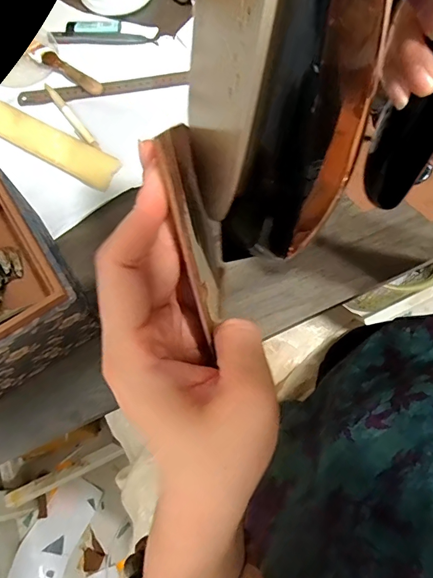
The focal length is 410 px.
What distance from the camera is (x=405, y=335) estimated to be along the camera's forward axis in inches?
14.06

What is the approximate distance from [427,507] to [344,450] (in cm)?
6.2

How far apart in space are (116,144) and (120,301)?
1.342ft

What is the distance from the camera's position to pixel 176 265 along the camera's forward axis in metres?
0.178

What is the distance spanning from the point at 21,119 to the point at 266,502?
509 mm

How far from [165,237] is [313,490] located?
196mm

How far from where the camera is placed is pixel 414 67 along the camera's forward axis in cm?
19.6

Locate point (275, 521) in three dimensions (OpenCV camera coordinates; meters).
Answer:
(0.041, 0.159, 0.281)

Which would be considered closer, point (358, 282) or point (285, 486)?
point (285, 486)

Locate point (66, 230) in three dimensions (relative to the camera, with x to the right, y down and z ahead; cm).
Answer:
(-17.1, -6.7, 46.8)

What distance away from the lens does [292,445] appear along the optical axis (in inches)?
13.67

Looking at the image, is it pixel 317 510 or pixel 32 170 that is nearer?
pixel 317 510

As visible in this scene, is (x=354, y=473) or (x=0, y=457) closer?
(x=354, y=473)

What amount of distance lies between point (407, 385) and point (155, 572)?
190 millimetres

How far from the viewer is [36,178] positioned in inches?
19.66

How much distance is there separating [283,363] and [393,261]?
0.174 meters

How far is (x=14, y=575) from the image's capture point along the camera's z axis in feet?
3.023

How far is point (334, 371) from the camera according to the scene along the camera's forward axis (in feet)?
1.343

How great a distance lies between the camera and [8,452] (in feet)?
1.278

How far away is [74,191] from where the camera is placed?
491mm

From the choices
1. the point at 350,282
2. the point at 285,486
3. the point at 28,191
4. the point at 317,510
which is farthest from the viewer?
the point at 28,191

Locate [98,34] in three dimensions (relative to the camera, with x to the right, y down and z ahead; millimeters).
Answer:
(-170, -365, 585)

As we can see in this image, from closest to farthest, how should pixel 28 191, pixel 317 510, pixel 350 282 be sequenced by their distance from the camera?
pixel 317 510
pixel 350 282
pixel 28 191
